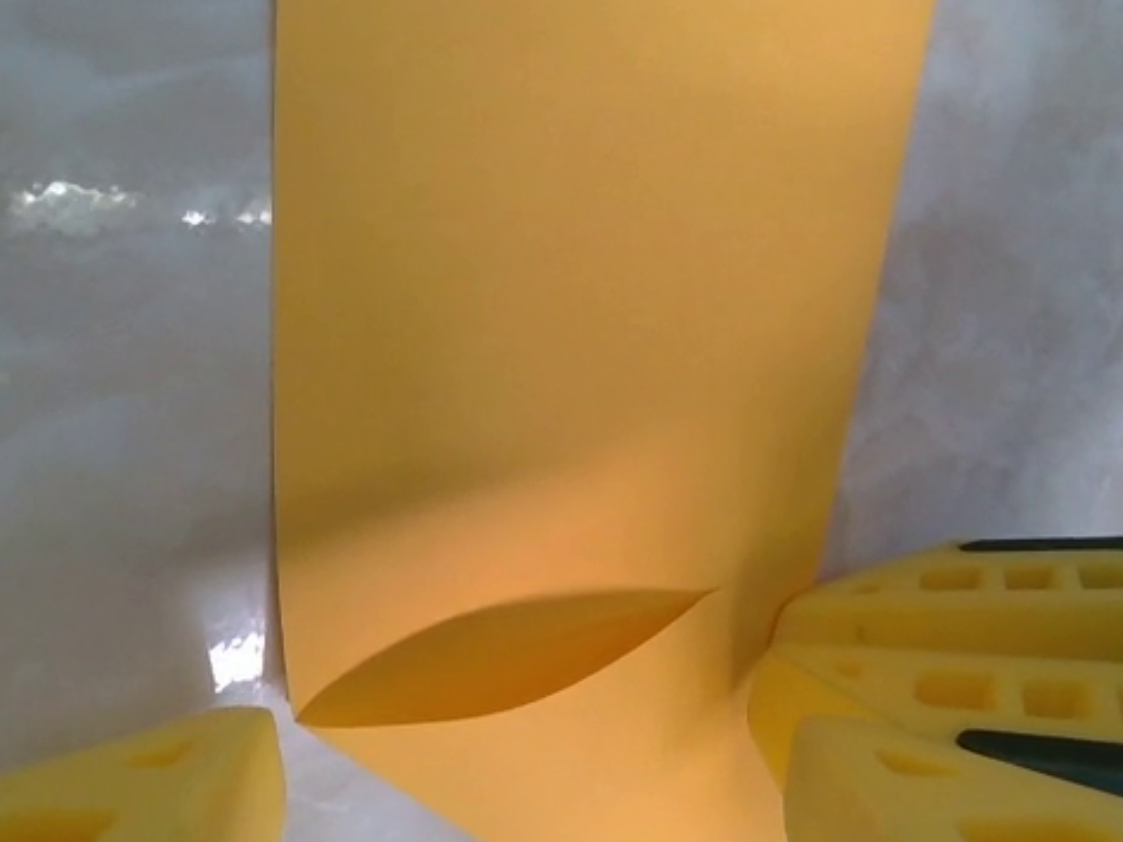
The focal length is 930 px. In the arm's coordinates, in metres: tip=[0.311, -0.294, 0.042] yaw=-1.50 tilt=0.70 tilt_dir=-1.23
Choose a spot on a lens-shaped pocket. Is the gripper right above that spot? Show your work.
Lens-shaped pocket: at (497, 656)
Going straight down, the gripper lands at: (403, 652)
Error right in the image ≈ 0.014 m
Error up in the image ≈ -0.005 m
Image right, in the arm's axes = (cos(yaw), sin(yaw)) = (cos(-1.50), sin(-1.50)) = (0.071, -0.997)
Image up, in the arm's axes = (-sin(yaw), cos(yaw)) = (0.997, 0.071)
Move = error right * image right + error up * image up = 0.014 * (0.071, -0.997) + (-0.005) * (0.997, 0.071) = (-0.004, -0.014) m
New position = tip + move = (0.311, -0.294) + (-0.004, -0.014) = (0.307, -0.308) m
Length of the move = sqrt((-0.004)^2 + (-0.014)^2) = 0.015 m
Lined up (within 0.02 m)? 0.015 < 0.02, so yes
